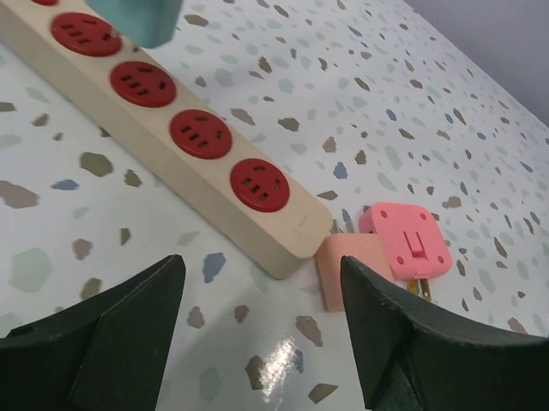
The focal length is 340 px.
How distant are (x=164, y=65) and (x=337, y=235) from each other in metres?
0.180

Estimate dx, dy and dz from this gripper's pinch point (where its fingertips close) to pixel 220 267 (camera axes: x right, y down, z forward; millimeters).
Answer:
(-26, 9, 42)

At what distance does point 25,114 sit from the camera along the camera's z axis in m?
0.187

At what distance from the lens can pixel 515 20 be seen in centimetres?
50.6

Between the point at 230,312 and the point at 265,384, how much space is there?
0.040 meters

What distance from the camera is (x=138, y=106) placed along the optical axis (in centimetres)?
18.6

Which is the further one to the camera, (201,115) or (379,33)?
(379,33)

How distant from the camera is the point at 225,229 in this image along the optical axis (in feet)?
0.641

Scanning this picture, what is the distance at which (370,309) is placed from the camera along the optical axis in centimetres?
10.3

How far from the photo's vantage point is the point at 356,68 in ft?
1.199

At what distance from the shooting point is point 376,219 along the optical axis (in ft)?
0.779

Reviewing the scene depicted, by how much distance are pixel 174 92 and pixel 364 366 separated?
178 millimetres

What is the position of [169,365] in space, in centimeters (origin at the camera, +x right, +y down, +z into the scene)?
(-5.2, 7.4, 15.6)

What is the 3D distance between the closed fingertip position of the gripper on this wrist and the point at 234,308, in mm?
48

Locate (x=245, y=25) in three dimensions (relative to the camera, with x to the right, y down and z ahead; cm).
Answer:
(-3.3, -17.7, 32.0)

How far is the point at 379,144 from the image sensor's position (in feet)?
1.027

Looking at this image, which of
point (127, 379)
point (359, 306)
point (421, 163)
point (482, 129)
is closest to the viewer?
point (127, 379)

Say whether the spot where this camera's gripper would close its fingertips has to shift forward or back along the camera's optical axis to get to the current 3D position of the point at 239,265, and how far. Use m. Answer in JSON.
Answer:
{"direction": "forward", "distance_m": 0.047}

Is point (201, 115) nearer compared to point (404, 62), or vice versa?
point (201, 115)

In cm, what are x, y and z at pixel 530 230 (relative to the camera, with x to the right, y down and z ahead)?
(26.3, 2.4, 34.7)

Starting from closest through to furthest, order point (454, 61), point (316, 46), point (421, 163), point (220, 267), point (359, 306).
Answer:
point (359, 306) → point (220, 267) → point (421, 163) → point (316, 46) → point (454, 61)

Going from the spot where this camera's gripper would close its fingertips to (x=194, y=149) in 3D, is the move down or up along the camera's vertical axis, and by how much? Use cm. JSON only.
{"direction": "up", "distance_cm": 5.7}

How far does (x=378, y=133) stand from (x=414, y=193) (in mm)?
69

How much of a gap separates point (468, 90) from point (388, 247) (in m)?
0.364

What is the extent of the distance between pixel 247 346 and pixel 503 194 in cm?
33.2

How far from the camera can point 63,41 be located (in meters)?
0.181

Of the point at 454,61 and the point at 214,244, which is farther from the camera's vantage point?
the point at 454,61
